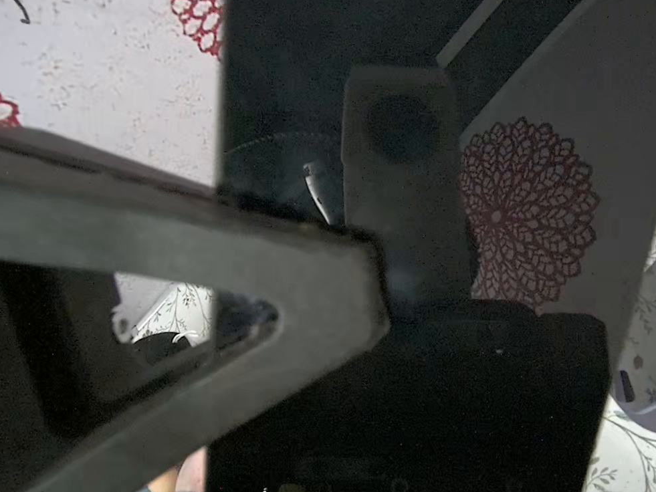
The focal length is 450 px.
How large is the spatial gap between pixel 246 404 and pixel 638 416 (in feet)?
1.177

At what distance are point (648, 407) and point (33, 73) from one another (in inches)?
24.89

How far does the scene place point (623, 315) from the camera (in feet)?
0.237

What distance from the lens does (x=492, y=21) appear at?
0.067m

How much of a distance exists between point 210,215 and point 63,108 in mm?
563

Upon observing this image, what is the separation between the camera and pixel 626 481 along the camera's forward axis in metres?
0.296

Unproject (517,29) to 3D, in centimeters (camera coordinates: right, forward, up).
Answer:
(3.0, 6.7, 3.1)

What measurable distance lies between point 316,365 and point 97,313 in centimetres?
5.6

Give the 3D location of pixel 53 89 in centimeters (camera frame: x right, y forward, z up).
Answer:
(-28.1, 53.5, 15.2)

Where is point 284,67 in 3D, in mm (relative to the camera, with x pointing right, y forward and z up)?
(-6, 70, 25)

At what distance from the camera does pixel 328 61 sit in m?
0.070

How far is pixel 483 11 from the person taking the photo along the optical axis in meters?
0.067

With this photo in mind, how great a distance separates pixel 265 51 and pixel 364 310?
0.039 m

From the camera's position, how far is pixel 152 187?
72 millimetres

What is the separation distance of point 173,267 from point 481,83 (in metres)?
0.053

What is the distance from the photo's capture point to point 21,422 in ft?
0.265

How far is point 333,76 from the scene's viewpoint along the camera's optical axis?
7.0 centimetres

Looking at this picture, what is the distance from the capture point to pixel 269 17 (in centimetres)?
6.8
